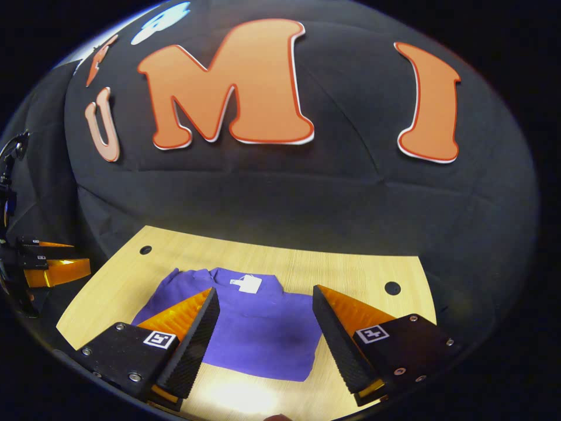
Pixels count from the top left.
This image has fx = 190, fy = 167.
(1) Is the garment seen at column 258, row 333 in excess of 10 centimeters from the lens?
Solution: yep
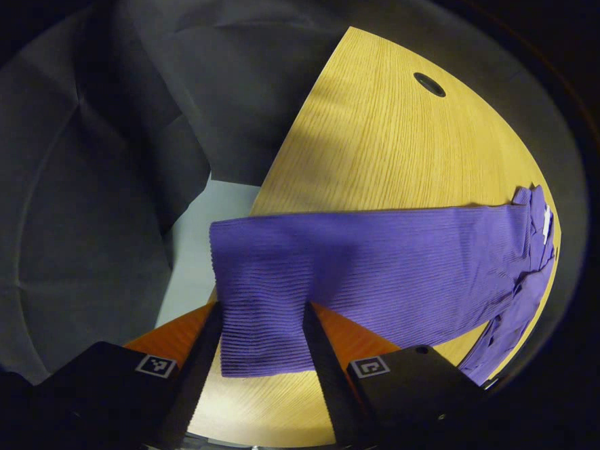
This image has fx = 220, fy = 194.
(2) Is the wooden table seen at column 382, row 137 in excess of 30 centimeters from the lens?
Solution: nope
